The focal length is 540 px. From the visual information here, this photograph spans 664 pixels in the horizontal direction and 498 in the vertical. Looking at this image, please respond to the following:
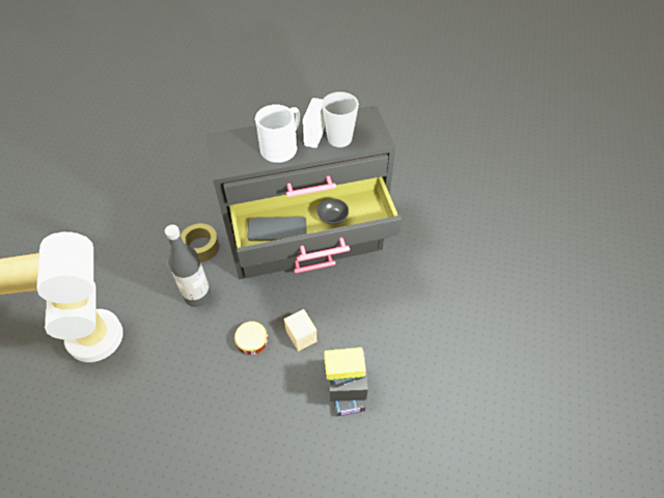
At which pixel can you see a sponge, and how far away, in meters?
[344, 364], 1.225 meters

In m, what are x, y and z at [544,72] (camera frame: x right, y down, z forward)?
(0.836, -0.697, 2.116)

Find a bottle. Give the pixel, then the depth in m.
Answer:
(187,270), 1.354 m

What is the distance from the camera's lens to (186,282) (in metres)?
1.395

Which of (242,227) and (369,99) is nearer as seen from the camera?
(242,227)

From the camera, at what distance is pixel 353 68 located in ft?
6.983

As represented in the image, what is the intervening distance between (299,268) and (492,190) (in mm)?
704

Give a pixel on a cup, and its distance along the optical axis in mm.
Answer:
(339, 123), 1207 mm

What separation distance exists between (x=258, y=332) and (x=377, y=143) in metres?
0.574

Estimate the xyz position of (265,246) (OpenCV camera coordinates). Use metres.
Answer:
(-0.153, -0.006, 1.226)

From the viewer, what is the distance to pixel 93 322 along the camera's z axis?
4.205 feet

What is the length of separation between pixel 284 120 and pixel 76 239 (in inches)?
21.08

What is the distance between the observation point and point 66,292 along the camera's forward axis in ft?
3.818

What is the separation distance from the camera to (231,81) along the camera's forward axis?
208.3cm

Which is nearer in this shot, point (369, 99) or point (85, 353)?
point (85, 353)

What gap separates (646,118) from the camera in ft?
6.414

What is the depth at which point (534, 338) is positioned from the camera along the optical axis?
1.441 m

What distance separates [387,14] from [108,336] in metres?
1.783

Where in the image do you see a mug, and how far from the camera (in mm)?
(279, 139), 1193 mm

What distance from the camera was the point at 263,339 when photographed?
4.599 feet

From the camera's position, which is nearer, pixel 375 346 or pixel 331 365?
pixel 331 365
